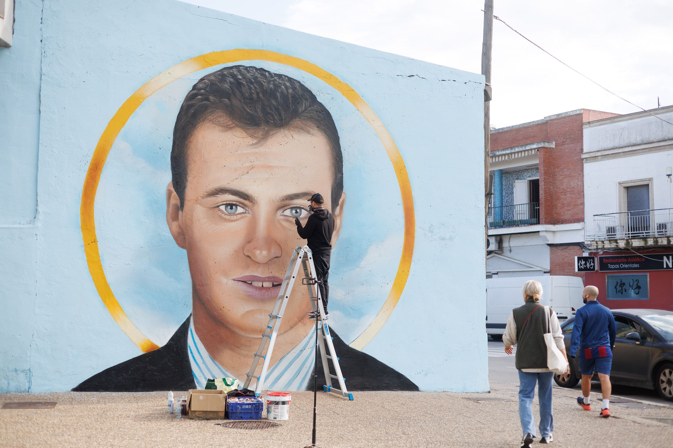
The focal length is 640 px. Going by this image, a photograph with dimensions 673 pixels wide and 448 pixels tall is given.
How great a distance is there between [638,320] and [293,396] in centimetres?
716

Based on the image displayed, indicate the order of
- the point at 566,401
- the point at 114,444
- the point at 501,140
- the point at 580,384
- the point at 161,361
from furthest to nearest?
the point at 501,140 > the point at 580,384 > the point at 566,401 > the point at 161,361 > the point at 114,444

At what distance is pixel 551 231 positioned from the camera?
2952 centimetres

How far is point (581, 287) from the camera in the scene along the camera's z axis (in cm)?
2559

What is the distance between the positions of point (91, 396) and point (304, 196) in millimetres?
3752

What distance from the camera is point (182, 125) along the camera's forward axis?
8453 millimetres

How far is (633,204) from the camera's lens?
27.5m

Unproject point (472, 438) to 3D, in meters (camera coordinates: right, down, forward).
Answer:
(1.45, 2.29, 6.80)

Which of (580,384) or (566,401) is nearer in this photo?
(566,401)

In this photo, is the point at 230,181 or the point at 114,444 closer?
the point at 114,444

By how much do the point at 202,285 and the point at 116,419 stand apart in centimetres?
221

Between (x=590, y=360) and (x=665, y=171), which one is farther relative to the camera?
(x=665, y=171)

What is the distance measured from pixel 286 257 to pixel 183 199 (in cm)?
157

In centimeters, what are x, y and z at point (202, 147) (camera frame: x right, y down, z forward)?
(-179, -102, 852)

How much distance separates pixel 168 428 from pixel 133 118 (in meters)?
3.96

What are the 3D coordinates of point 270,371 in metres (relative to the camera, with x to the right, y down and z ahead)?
(-0.89, 2.00, 8.64)

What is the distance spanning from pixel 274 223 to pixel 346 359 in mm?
2220

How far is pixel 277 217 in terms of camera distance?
877cm

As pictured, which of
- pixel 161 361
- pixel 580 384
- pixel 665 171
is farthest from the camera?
pixel 665 171

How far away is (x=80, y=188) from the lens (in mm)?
7852

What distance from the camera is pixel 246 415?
701 centimetres

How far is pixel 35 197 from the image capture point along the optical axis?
25.2 ft

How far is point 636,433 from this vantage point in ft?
24.7
